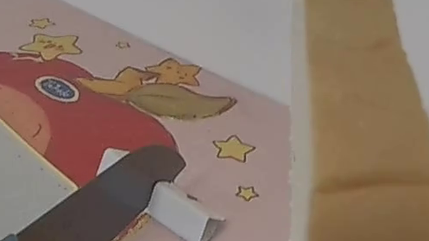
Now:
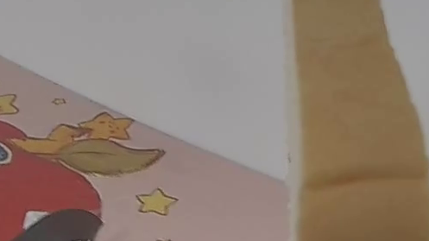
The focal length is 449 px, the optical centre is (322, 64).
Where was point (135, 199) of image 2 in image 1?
[212, 145]
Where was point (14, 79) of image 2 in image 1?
[74, 21]
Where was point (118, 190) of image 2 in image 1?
[194, 134]
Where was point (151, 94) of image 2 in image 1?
[224, 42]
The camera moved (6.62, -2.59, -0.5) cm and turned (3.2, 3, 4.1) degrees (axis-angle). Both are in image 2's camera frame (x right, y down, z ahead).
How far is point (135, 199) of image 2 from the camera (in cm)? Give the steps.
In image 1: (212, 145)
Lens distortion: too large to triangulate
Depth by eye ≈ 43.4 cm
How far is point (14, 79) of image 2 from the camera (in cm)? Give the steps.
In image 1: (74, 21)
Lens distortion: too large to triangulate
Depth by eye ≈ 60.3 cm
